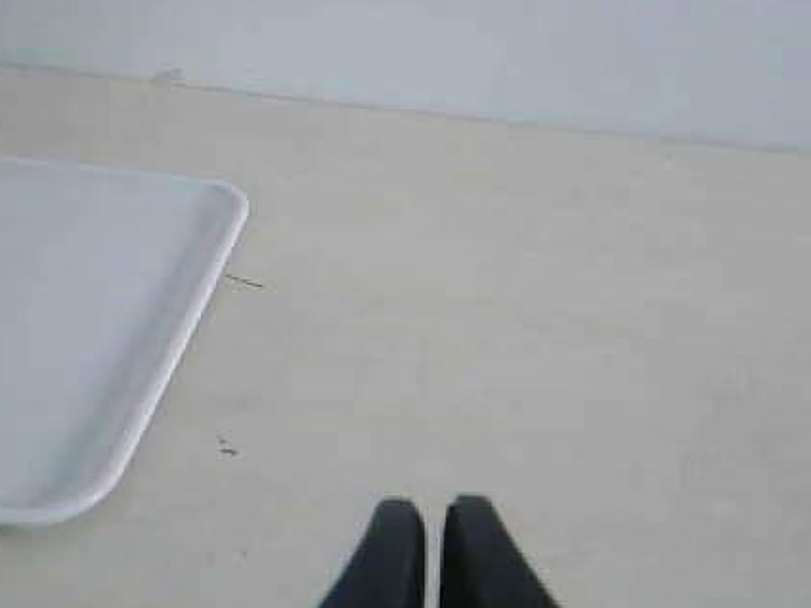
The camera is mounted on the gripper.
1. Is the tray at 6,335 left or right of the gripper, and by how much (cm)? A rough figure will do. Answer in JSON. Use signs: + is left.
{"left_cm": 19}
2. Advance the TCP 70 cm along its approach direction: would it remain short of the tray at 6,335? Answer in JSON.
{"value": false}
